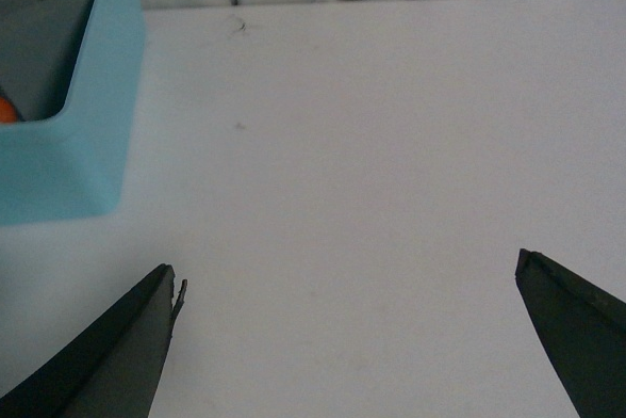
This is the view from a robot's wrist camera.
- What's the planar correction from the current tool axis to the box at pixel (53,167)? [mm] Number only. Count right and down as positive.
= [-151, 53]
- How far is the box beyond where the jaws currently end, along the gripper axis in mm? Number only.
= 142
